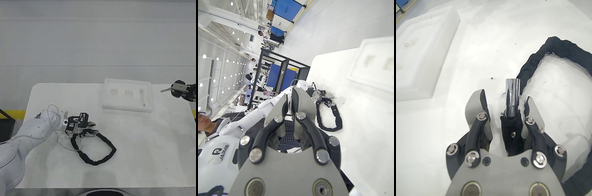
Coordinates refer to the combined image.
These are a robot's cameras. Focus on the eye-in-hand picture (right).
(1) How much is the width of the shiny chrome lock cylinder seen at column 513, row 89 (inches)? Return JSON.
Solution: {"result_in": 0.6}
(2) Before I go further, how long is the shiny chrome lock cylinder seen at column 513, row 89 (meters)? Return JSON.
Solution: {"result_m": 0.046}
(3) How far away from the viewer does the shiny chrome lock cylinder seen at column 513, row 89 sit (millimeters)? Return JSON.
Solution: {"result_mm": 107}
